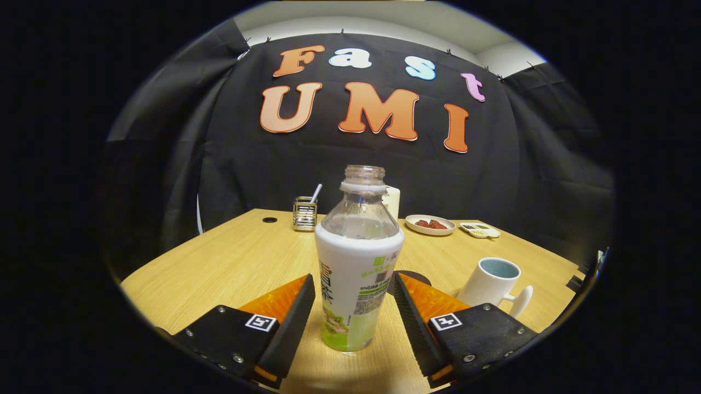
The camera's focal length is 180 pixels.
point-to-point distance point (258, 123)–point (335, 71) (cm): 46.9
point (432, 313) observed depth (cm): 8.1
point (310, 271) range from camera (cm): 30.2
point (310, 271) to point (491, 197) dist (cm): 102.5
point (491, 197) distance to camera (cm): 81.8
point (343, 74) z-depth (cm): 63.5
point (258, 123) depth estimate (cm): 66.2
